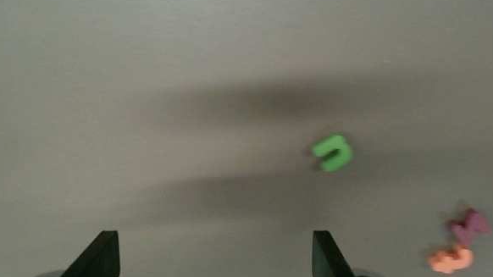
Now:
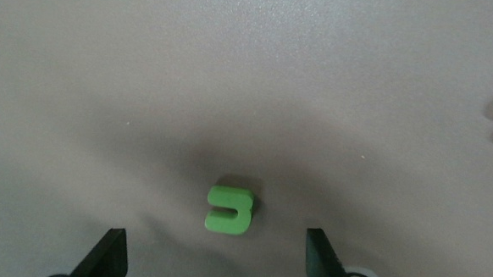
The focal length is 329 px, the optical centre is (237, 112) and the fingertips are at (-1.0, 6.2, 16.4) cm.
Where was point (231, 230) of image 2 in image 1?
[343, 162]
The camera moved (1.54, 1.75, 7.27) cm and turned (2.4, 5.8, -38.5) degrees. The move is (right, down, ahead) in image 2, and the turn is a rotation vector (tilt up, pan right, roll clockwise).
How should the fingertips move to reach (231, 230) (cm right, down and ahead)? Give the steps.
Same point in image 1: (343, 162)
Lens distortion: small
With the camera's turn undone = (343, 162) rotated by (-2.4, -5.8, 38.5) degrees = (253, 218)
Shift in x = 253 - 231 = 22 px
Pixels from centre = 253 - 237 = 16 px
Depth = (focal length * move right - pixels from centre * move ahead) / shift = (329 * 1.54 - 16 * 7.27) / 22 = (506.66 - 116.32) / 22 = 390.34 / 22 = 17.7 cm
Right of the camera = (x - centre x) * depth / focal length = (231 - 237) * 17.7 / 329 = -0.3 cm
Down from the camera = (y - centre y) * depth / focal length = (230 - 112) * 17.7 / 329 = 6.3 cm
Offset = (right, down, depth) - fingertips = (-0.3, 6.3, 17.7) - (-1.0, 6.2, 16.4) = (0.7, 0.1, 1.3) cm
Would closing now pinch that exact spot? maybe
